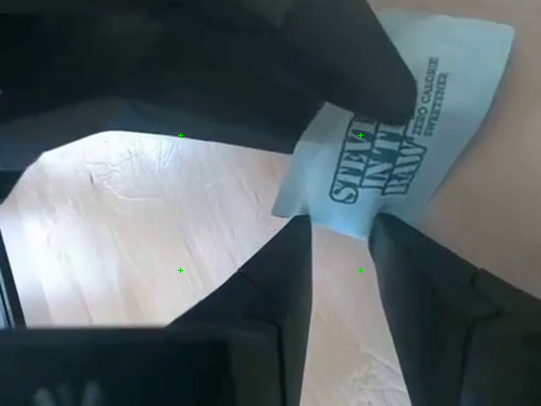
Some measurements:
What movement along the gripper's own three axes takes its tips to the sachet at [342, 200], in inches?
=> 0.1 inches to the left / 0.5 inches up / 0.1 inches back
